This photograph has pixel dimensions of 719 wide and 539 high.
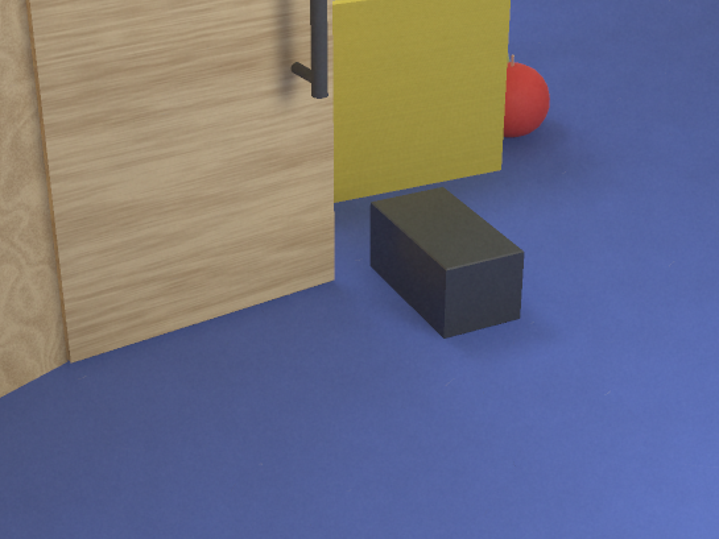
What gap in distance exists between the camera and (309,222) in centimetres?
94.5

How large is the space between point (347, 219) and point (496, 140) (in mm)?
161

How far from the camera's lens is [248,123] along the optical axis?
0.881 metres

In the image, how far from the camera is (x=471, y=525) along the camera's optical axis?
0.744 m

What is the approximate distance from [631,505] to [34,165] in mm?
408

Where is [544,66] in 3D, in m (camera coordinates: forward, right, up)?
(1.387, 0.194, 0.214)

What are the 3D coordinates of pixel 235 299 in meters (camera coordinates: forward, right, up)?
(0.937, -0.087, -0.021)

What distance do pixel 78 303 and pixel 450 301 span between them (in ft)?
0.805

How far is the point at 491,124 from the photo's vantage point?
44.55 inches

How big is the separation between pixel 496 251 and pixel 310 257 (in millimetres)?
138

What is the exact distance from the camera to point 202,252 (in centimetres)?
90.4

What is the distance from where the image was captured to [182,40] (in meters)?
0.828

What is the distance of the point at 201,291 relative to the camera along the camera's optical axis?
3.011ft

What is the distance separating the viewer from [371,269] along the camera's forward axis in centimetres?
100.0

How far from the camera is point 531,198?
1.108 m

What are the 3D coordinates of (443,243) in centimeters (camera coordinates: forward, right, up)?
(91.9, 5.8, 1.8)
